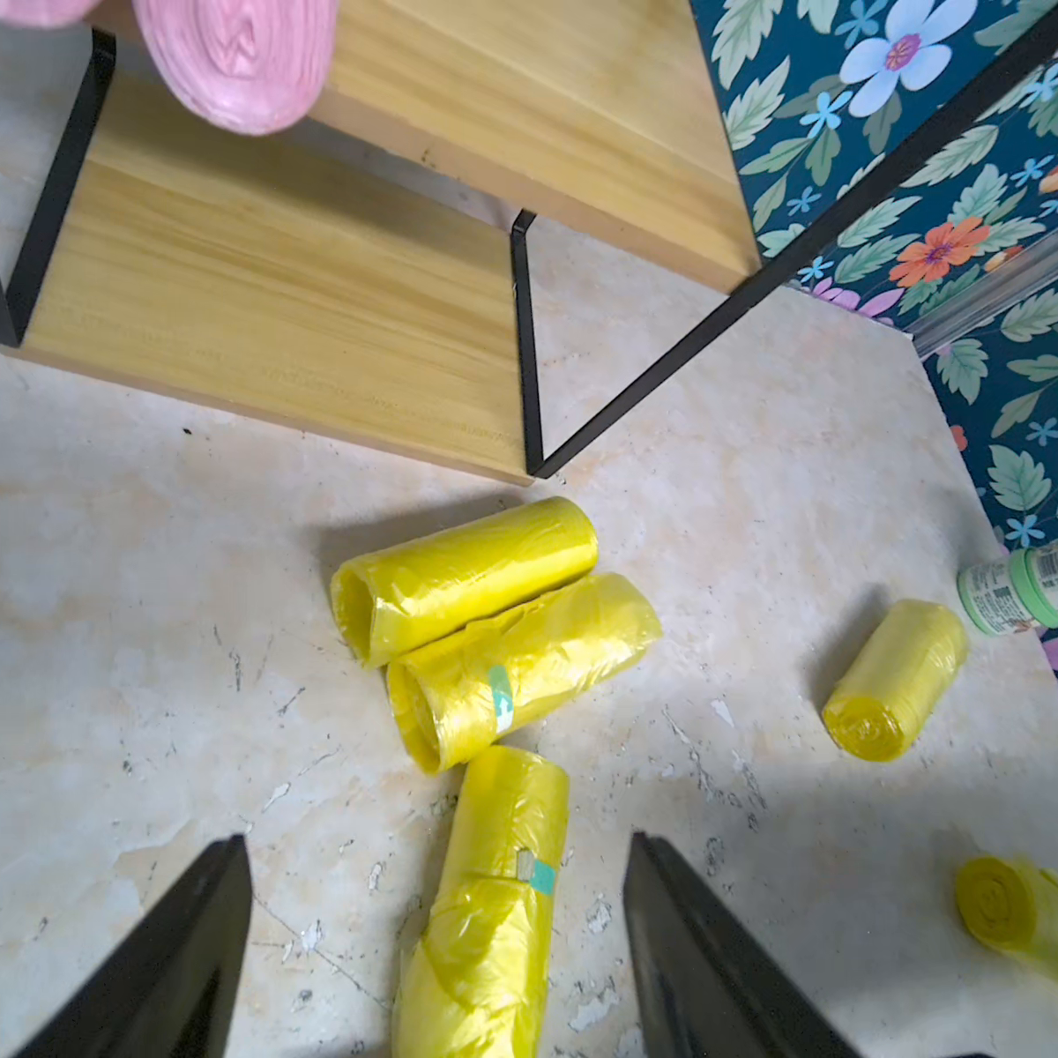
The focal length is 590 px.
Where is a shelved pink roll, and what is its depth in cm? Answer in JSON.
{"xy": [239, 53], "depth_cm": 13.1}
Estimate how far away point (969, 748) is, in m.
0.48
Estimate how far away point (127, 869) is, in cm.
22.9
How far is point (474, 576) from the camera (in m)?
0.29
